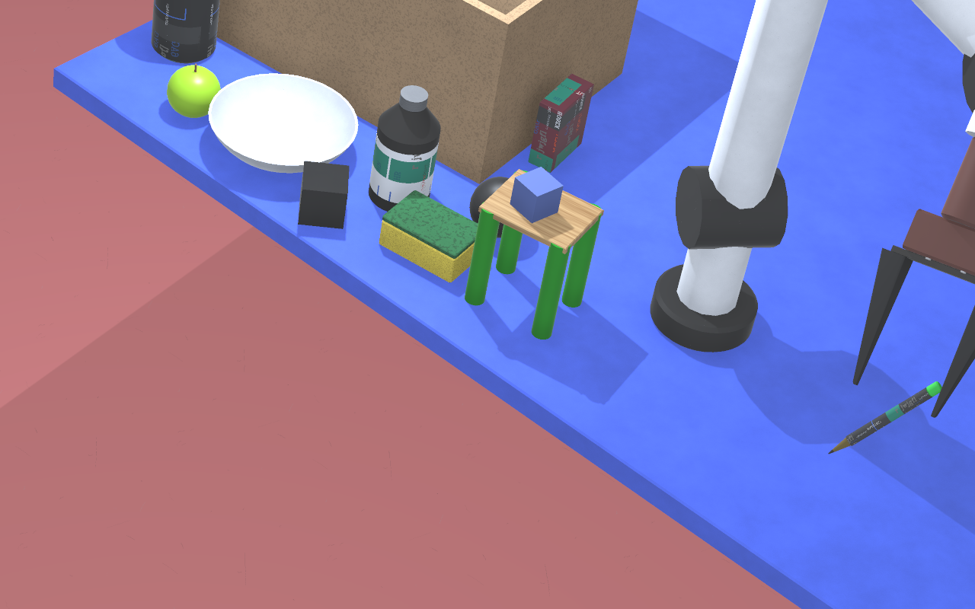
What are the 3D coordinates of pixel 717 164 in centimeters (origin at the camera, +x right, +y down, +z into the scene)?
(23.2, -14.2, 242.7)

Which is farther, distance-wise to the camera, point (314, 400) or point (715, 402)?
point (314, 400)

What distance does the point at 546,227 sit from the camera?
246.3 centimetres

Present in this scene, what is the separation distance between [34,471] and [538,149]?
3.559 feet

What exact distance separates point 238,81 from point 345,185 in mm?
218

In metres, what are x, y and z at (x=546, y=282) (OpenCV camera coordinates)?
(0.061, -0.022, 2.477)

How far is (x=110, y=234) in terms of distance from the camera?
3.849 m

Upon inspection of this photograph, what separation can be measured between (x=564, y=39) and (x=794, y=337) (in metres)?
0.430

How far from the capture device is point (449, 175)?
8.893 ft

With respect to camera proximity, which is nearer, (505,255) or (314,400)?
(505,255)

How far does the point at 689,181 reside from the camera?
2.468m

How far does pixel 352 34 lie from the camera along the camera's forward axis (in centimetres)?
270.8

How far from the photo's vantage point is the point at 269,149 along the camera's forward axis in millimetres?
2692

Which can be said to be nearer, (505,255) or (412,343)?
(505,255)

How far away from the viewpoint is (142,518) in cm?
340.4

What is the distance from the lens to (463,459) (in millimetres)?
3584

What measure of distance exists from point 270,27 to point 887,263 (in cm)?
94.9

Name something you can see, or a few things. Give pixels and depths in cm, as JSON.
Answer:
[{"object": "block", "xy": [324, 195], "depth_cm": 258.3}, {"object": "bowl", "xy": [282, 121], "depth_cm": 273.3}]
